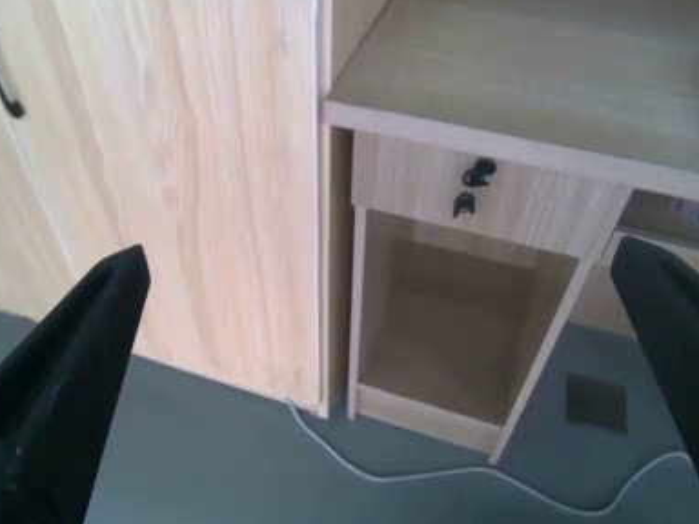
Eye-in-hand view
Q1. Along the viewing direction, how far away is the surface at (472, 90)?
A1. about 59.4 cm

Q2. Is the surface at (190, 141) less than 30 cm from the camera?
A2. no

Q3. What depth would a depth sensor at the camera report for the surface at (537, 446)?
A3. about 102.2 cm

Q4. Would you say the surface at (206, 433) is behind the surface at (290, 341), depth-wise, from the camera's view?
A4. yes

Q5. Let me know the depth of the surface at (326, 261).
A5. about 73.2 cm

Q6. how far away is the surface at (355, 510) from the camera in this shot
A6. about 94.8 cm

